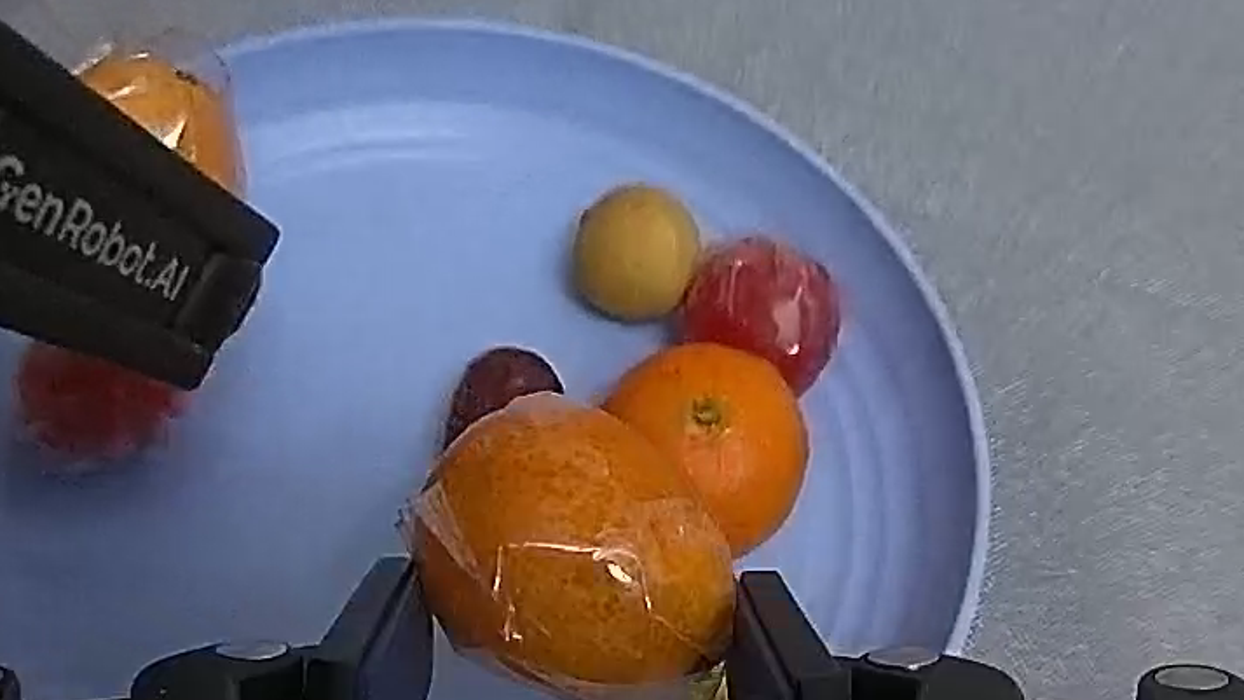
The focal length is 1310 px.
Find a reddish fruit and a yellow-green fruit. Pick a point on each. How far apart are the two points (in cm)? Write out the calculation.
Reddish fruit: pixel (752, 297), depth ≈ 24.3 cm
Yellow-green fruit: pixel (637, 243), depth ≈ 25.5 cm
Gap across the image ≈ 2.3 cm
Depth gap = 25.5 − 24.3 = 1.2 cm
Total distance = √(gap across the image² + depth gap²) = √(2.3² + 1.2²) = 2.6 cm
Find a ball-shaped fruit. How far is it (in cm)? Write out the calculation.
Location: (559, 550)
Edges: (464, 650), (675, 475)
Size in pixels = √((675 − 464)² + (650 − 475)²) = 274 px
Physical size ≈ 2.8 cm
Distance = focal length × physical size / size in pixels = 1310 × 2.8 / 274 = 13.4 cm
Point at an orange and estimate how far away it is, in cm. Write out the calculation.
Location: (724, 416)
Edges: (657, 352), (795, 503)
Size in pixels = √((795 − 657)² + (503 − 352)²) = 205 px
Physical size ≈ 3.5 cm
Distance = focal length × physical size / size in pixels = 1310 × 3.5 / 205 = 22.4 cm
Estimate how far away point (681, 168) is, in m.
0.277
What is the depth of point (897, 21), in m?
0.343
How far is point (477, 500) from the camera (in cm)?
12.8
